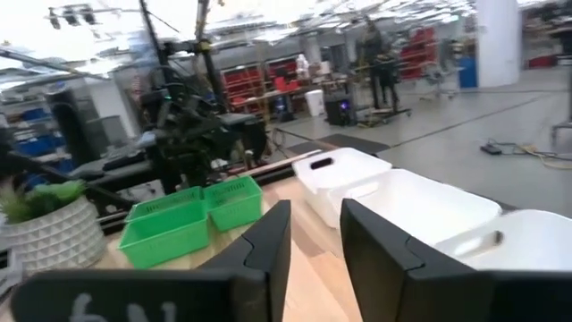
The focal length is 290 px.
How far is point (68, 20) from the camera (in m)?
3.684
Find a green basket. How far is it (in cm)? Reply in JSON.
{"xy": [165, 235], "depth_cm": 51.8}
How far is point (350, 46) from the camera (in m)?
4.625
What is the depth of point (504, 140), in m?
2.905
